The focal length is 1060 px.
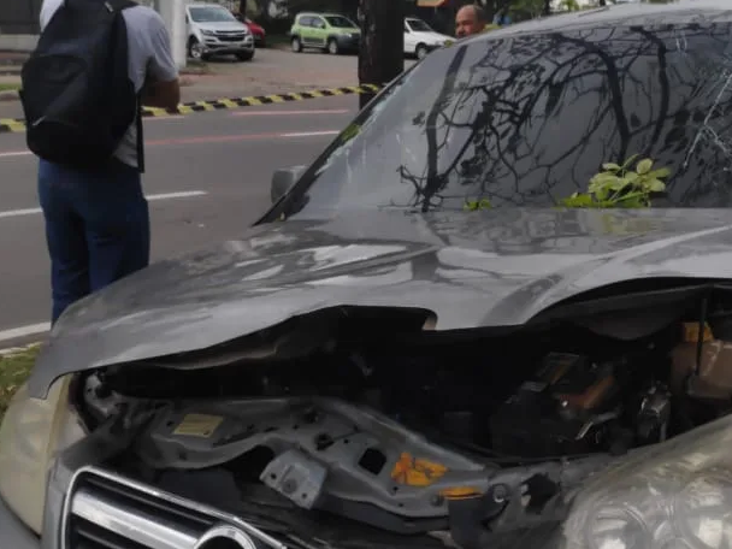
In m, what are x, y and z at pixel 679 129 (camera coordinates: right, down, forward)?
(0.85, -0.40, 2.82)

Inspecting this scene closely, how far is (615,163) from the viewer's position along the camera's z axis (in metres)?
2.81

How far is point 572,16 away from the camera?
145 inches

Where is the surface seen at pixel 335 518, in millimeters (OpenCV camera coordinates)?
(-54, 445, 1953)

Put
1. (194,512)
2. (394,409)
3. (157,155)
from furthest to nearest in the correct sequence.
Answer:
(157,155)
(394,409)
(194,512)

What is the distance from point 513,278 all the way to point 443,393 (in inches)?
14.9

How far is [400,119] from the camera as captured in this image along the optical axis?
3.37 meters

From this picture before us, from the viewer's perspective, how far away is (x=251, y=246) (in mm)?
2724

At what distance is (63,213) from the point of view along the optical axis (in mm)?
4252

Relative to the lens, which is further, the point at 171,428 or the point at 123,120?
the point at 123,120

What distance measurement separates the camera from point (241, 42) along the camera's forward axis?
29580mm

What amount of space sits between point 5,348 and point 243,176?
5.43 metres

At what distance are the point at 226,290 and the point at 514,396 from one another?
0.62 m

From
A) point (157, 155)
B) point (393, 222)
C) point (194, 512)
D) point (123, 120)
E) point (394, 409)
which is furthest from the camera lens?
point (157, 155)

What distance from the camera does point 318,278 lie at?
2.16 meters

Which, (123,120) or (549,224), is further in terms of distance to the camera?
(123,120)

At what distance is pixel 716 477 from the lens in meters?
1.69

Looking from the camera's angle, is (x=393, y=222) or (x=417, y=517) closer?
(x=417, y=517)

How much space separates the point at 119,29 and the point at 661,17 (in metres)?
1.93

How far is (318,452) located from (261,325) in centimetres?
28

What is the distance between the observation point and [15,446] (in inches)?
91.2

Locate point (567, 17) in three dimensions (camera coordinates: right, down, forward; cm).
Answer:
(70, -90, 368)

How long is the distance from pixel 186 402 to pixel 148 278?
41 centimetres
